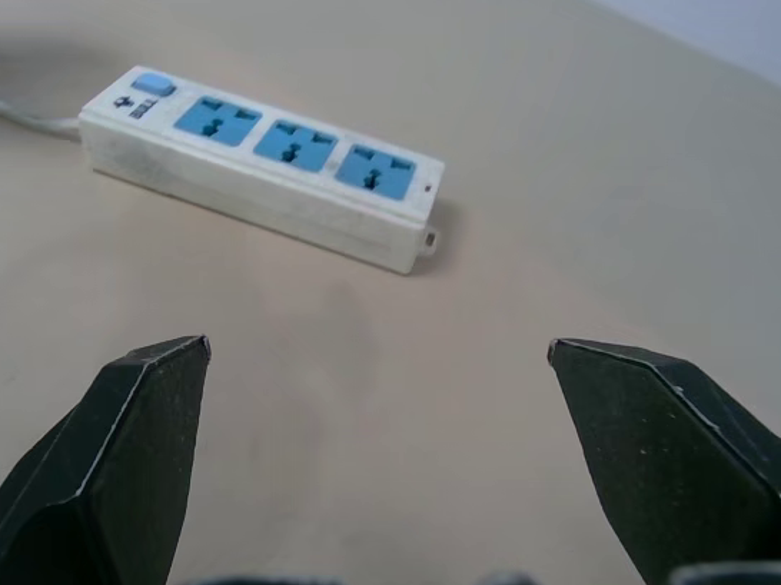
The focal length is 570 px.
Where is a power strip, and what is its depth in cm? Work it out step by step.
Position in the image: (346, 192)
Edges: (86, 105), (428, 219)
Size in pixels = √((428 − 86)² + (219 − 105)²) = 360 px
True size ≈ 17.2 cm
Distance from the camera = focal length × true size / size in pixels = 570 × 17.2 / 360 = 27.2 cm
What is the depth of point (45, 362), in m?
0.21
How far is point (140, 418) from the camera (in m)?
0.07
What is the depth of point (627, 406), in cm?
7.9
